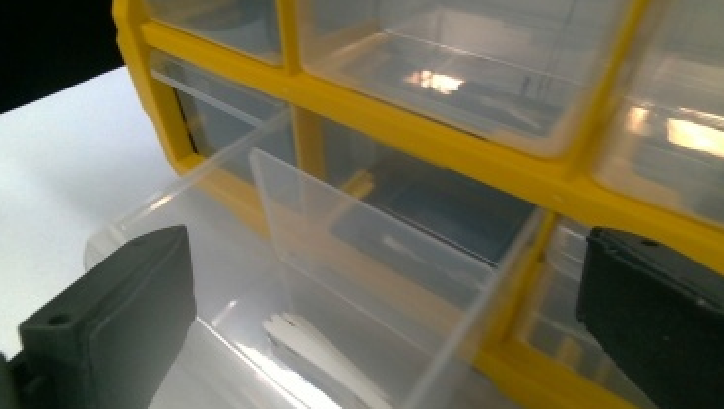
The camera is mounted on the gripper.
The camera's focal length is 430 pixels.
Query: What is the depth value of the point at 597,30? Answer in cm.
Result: 11.8 centimeters
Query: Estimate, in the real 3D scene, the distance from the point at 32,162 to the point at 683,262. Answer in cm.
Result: 42.9 centimeters
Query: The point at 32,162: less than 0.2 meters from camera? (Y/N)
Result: N
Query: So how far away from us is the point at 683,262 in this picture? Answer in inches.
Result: 2.9 inches
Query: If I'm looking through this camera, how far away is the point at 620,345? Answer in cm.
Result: 8.2 centimeters
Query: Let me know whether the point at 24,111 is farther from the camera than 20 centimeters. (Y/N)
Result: Y
